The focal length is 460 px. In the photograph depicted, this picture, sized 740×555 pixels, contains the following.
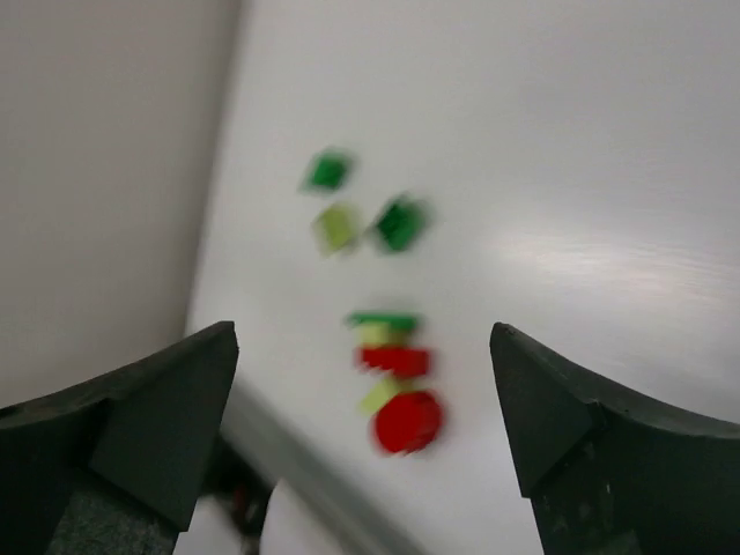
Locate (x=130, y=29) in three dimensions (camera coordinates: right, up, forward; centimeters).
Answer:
(-36.6, 35.9, 65.7)

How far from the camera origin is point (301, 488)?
1.698 ft

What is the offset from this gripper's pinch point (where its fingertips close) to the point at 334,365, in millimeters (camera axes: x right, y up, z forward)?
(-44, -82, 352)

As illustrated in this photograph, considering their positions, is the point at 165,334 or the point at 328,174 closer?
the point at 328,174

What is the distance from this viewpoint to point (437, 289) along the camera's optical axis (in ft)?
1.328

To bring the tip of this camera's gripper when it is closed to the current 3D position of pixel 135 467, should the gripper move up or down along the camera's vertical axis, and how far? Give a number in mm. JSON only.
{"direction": "down", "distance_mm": 19}

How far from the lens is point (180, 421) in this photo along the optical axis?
0.356ft

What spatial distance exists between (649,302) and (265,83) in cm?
61.8

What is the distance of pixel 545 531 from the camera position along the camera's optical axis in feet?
0.333

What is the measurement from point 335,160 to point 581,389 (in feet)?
1.431

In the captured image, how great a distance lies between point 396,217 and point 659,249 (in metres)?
0.211

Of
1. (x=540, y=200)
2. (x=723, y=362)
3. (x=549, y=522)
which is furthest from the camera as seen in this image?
(x=540, y=200)

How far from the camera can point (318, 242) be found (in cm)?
54.4

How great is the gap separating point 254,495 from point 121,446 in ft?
1.829

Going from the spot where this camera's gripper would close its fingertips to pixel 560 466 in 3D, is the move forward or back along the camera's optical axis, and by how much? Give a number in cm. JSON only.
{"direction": "back", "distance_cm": 5.7}

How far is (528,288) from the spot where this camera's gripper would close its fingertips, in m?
0.225

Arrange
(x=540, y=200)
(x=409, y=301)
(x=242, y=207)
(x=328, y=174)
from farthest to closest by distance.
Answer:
(x=242, y=207) → (x=328, y=174) → (x=409, y=301) → (x=540, y=200)

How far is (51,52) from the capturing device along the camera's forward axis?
2.003 ft

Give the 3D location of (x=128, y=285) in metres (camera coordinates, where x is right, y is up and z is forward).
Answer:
(-0.418, -0.018, 0.750)

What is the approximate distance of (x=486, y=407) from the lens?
357mm

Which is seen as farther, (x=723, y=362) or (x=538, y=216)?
(x=538, y=216)

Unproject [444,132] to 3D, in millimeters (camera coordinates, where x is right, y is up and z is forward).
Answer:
(59, 131, 417)

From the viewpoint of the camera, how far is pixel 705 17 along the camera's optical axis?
0.273m

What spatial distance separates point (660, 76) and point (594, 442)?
29.8cm

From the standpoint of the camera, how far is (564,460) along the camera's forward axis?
0.091 metres

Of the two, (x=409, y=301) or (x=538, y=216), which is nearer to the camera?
(x=538, y=216)

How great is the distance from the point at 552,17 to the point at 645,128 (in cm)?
12.5
